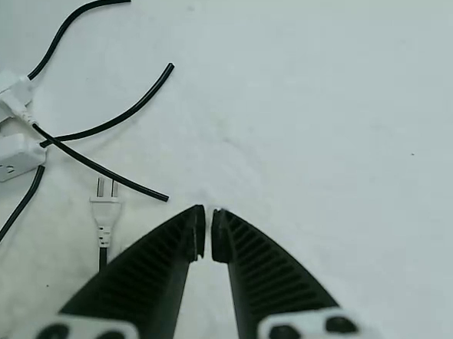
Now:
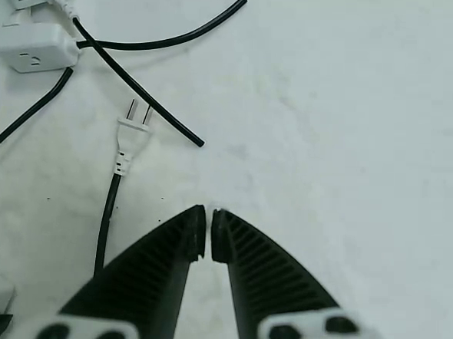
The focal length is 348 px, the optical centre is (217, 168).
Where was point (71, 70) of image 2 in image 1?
[43, 167]
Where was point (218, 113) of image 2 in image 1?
[174, 168]
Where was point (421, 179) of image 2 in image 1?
[364, 175]
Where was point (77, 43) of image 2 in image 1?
[41, 144]
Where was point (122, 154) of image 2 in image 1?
[101, 228]
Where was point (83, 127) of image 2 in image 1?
[63, 213]
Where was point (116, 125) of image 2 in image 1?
[90, 204]
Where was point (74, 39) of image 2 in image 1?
[37, 141]
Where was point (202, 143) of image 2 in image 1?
[166, 197]
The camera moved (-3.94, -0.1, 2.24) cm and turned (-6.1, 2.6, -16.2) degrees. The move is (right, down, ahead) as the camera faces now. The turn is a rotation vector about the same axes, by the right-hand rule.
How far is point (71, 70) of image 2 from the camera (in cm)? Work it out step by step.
Match in image 1: (43, 167)
Lens distortion: small
Corrected for the turn = (43, 167) rotated by (6.1, -2.6, 16.2) degrees = (33, 77)
Shift in x = 33 - 71 = -38 px
Pixels from centre = 33 - 217 = -184 px
Depth = (focal length * move right - pixels from centre * move ahead) / shift = (348 * (-3.94) - (-184) * 2.24) / (-38) = (-1371.12 - (-412.16)) / (-38) = -958.96 / (-38) = 25.2 cm
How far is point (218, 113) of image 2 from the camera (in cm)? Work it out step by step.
Match in image 1: (174, 168)
Lens distortion: small
Corrected for the turn = (174, 168) rotated by (6.1, -2.6, 16.2) degrees = (165, 117)
Shift in x = 165 - 218 = -53 px
Pixels from centre = 165 - 217 = -52 px
Depth = (focal length * move right - pixels from centre * move ahead) / shift = (348 * (-3.94) - (-52) * 2.24) / (-53) = (-1371.12 - (-116.48)) / (-53) = -1254.64 / (-53) = 23.7 cm
